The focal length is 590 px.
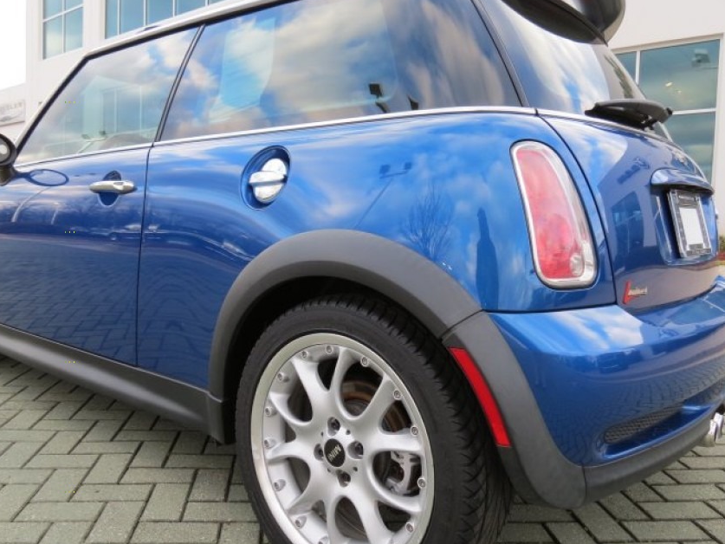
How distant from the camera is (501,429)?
131 centimetres

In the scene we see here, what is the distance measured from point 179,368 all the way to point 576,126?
1.42 metres

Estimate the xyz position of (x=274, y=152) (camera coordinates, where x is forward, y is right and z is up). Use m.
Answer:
(1.75, -0.26, 0.36)

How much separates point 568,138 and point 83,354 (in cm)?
197

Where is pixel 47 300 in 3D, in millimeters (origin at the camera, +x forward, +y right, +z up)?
(2520, -1369, -122)

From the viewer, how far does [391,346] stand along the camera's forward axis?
1422mm

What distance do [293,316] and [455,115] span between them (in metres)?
0.67

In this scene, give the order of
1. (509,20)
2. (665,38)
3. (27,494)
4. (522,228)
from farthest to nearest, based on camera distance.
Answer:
(665,38), (27,494), (509,20), (522,228)

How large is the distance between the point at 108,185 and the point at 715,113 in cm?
1128

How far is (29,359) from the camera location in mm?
2638

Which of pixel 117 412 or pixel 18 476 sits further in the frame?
pixel 117 412

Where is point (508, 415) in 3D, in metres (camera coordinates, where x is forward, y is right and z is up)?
(1.29, 0.31, -0.31)

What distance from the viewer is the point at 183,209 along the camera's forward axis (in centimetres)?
189

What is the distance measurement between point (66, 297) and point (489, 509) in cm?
187

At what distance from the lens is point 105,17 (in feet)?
65.1

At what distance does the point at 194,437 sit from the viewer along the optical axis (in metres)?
2.59

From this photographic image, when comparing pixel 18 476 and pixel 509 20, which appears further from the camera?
pixel 18 476

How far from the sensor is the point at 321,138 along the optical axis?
165cm

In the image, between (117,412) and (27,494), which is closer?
(27,494)

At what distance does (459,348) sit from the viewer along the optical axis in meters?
1.32

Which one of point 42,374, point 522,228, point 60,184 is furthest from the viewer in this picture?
point 42,374

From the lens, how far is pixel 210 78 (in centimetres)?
216

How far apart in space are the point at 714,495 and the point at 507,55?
5.87 feet
